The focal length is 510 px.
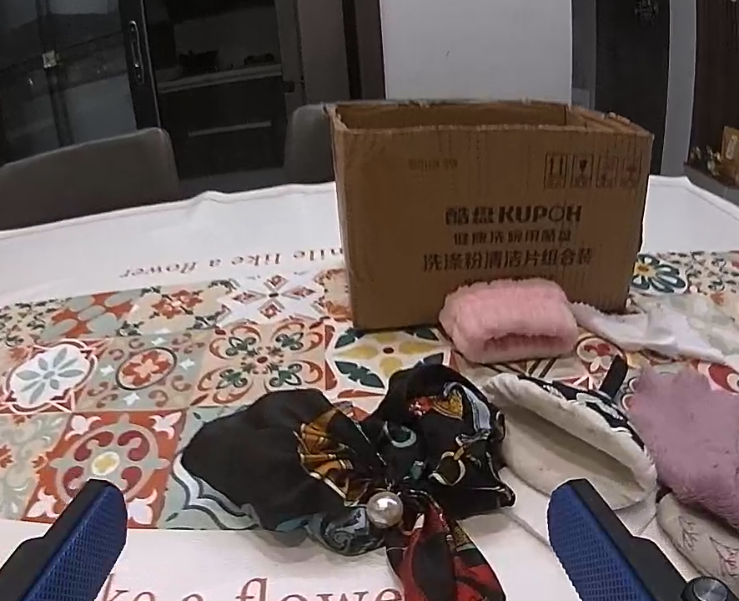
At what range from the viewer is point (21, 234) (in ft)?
2.29

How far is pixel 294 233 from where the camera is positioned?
582mm

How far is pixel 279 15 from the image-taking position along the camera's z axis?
1534mm

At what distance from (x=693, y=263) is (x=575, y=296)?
22.0 centimetres

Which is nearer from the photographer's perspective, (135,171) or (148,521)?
(148,521)

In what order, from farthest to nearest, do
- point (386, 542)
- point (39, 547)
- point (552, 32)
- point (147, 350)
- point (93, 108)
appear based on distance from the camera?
point (93, 108) > point (552, 32) > point (147, 350) > point (386, 542) > point (39, 547)

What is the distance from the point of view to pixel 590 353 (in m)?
0.35

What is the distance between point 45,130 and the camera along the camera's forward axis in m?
1.50

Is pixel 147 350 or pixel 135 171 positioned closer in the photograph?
pixel 147 350

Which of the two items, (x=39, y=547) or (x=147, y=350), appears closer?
(x=39, y=547)

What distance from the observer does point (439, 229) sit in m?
0.35

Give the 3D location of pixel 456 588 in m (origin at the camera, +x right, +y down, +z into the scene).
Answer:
(0.038, 0.119, 0.188)

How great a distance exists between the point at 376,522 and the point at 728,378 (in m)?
0.29

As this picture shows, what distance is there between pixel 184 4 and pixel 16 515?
3.77 meters

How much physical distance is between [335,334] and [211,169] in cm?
335.2

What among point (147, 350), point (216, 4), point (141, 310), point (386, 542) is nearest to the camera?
point (386, 542)

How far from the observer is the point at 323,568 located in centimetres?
21.5

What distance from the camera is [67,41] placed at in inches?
53.13

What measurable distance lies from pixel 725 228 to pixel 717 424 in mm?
460

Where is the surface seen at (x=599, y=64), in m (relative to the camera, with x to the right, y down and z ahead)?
(1.675, -1.723, 3.179)

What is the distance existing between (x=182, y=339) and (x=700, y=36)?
9.274 ft

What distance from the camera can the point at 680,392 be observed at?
0.29 metres

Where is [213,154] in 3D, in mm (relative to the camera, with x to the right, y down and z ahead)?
(-1069, -1030, 3372)
